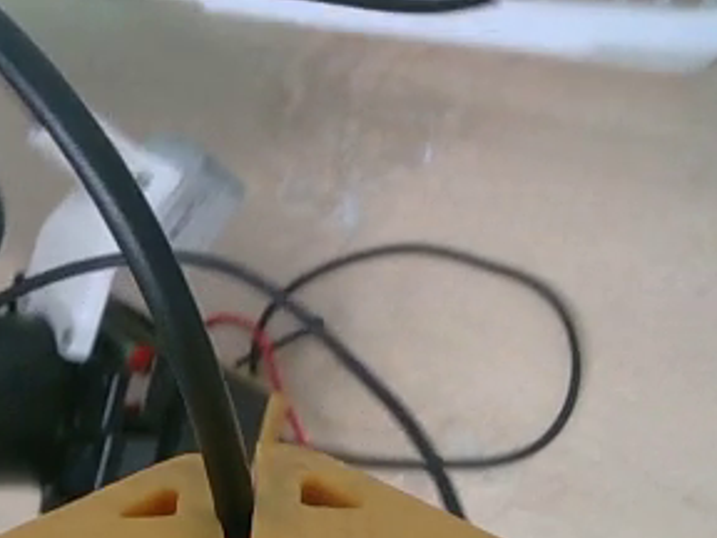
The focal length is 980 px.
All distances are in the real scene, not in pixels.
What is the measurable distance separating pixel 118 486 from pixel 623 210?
0.330 meters

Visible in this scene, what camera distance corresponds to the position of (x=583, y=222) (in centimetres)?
39.2

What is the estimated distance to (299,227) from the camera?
16.93 inches

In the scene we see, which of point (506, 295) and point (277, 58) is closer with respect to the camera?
point (506, 295)

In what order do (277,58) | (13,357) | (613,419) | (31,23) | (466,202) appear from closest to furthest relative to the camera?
(13,357) < (613,419) < (466,202) < (277,58) < (31,23)

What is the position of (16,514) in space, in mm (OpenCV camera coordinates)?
(-154, 110, 440)

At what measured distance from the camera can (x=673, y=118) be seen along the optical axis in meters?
0.390

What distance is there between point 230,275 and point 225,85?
0.310ft

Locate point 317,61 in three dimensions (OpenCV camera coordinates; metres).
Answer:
(-0.019, -0.096, 0.449)

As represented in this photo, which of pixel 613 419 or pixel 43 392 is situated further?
pixel 613 419

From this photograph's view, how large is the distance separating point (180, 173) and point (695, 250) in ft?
0.629

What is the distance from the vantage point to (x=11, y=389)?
0.964ft

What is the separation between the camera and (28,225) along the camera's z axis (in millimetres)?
478

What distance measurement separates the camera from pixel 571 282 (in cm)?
38.8

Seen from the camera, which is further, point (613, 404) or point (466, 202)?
point (466, 202)

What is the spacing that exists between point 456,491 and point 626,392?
0.071 m

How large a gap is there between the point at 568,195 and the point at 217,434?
0.334 m

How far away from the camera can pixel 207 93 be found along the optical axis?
46.4cm

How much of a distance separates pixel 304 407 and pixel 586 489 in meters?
0.111

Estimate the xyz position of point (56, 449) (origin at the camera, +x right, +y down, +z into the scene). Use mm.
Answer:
(-95, 57, 307)

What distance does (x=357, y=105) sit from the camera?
0.436 meters

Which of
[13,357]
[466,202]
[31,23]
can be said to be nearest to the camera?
[13,357]

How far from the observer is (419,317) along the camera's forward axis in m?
0.403
